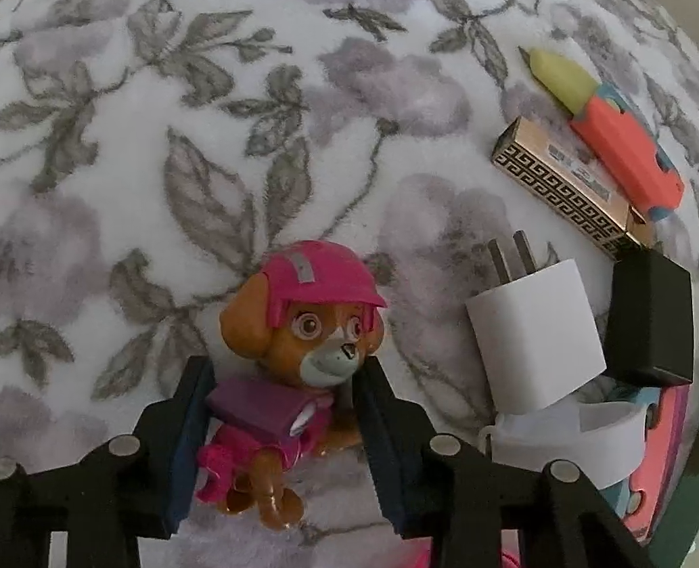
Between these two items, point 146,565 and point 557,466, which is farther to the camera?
point 146,565

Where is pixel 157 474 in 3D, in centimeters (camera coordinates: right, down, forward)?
(-3.5, 3.8, 6.8)

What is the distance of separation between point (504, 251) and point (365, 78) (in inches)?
3.46

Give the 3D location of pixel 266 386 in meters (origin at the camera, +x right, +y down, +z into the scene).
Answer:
(-0.020, 0.026, 0.102)

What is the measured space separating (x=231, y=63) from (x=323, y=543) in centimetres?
18.2

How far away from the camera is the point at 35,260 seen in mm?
117

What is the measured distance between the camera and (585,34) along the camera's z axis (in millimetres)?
194

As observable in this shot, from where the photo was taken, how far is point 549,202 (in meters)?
0.160

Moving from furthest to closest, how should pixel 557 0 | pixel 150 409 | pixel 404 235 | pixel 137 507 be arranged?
pixel 557 0
pixel 404 235
pixel 150 409
pixel 137 507

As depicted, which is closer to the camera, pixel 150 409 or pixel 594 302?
pixel 150 409

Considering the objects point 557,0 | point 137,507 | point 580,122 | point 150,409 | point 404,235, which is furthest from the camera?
point 557,0

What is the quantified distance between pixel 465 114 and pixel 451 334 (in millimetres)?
91

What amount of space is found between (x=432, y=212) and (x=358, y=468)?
0.303ft

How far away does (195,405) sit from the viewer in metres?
0.092

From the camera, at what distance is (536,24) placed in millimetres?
176

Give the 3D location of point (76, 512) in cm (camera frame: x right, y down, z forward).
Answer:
(-4.5, 4.1, 5.2)

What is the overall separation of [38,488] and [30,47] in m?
0.193

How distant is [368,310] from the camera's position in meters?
0.107

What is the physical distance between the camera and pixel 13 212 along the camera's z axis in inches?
4.63

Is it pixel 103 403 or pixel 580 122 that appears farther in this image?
pixel 580 122

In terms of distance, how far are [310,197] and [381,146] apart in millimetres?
35

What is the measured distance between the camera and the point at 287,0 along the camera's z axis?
156 millimetres

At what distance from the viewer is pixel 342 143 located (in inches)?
5.81
